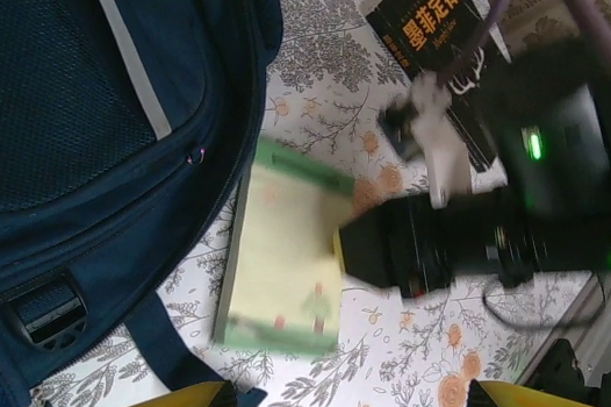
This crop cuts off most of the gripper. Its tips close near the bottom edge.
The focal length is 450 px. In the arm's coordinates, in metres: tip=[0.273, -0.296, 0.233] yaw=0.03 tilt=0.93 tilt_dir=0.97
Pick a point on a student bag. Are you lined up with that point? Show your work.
Student bag: pixel (74, 109)
Where the gripper would land if it went straight down: (118, 372)
Error right in the picture: about -0.048 m
Error up in the picture: about 0.107 m
Picture right, in the arm's axes = (cos(yaw), sin(yaw)) = (cos(0.03), sin(0.03)) = (1.000, 0.030)
Picture up, in the arm's axes = (-sin(yaw), cos(yaw)) = (-0.030, 1.000)
Move = error right * picture right + error up * picture up = -0.048 * (1.000, 0.030) + 0.107 * (-0.030, 1.000) = (-0.051, 0.106) m
New position = tip + move = (0.273, -0.296) + (-0.051, 0.106) = (0.222, -0.190) m
Distance to move = sqrt((-0.051)^2 + 0.106^2) = 0.118 m
Lined up (within 0.02 m)? 0.118 >= 0.02, so no
